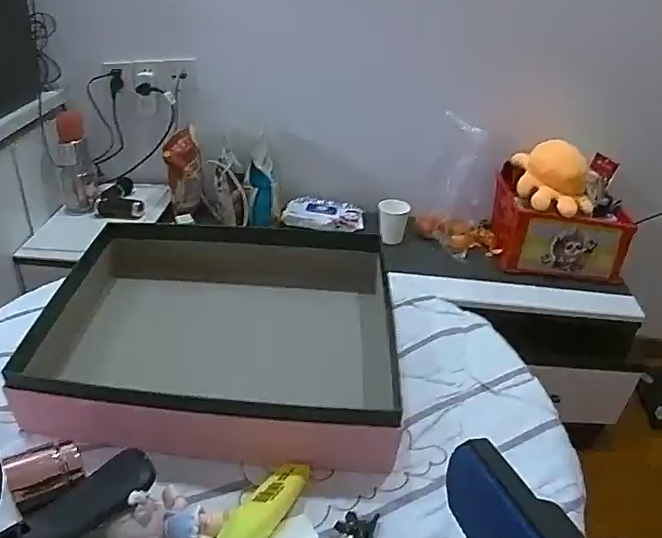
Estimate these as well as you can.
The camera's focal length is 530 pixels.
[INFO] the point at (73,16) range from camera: 115 centimetres.
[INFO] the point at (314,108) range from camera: 125 centimetres.
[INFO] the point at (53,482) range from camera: 28 centimetres.
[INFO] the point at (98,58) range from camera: 121 centimetres.
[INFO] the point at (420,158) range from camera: 129 centimetres.
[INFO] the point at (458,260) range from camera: 122 centimetres.
